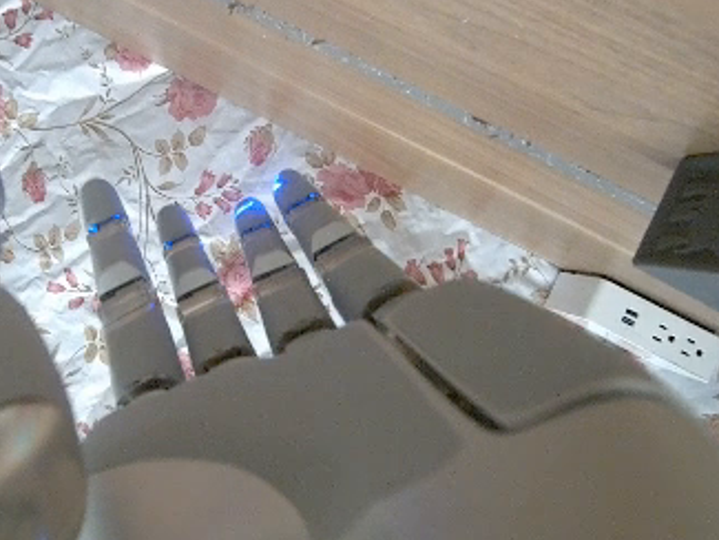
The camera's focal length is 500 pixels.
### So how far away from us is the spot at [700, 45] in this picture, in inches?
About 8.3 inches from the camera.

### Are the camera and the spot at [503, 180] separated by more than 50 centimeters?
No.

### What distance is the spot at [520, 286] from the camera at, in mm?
That's 646 millimeters.

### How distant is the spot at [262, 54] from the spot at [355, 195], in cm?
My estimate is 23.0 centimeters.

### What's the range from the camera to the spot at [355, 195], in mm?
It's roughly 582 millimeters from the lens.

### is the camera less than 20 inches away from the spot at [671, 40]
Yes.

